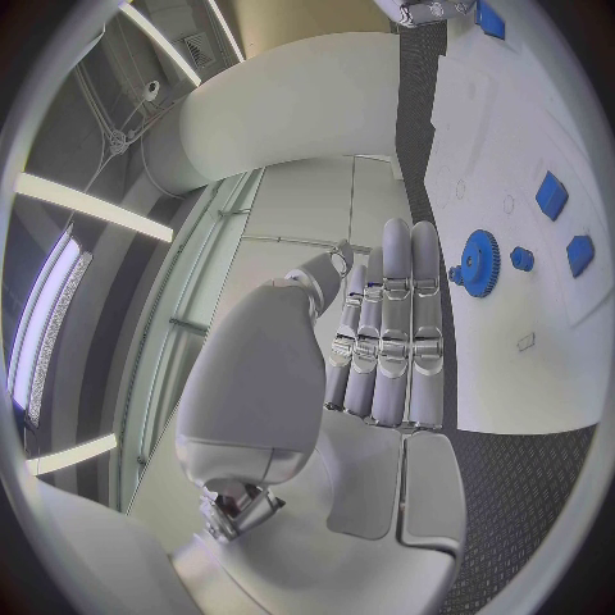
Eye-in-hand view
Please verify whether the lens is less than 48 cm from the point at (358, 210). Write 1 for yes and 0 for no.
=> 0
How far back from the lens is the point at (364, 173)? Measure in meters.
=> Approximately 1.330 m.
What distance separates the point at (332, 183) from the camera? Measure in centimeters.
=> Approximately 131.4 cm.
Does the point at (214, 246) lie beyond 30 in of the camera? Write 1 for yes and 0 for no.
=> 1
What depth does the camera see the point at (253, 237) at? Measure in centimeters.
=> Approximately 121.8 cm.
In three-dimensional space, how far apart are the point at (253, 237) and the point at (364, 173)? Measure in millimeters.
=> Approximately 1059 mm.
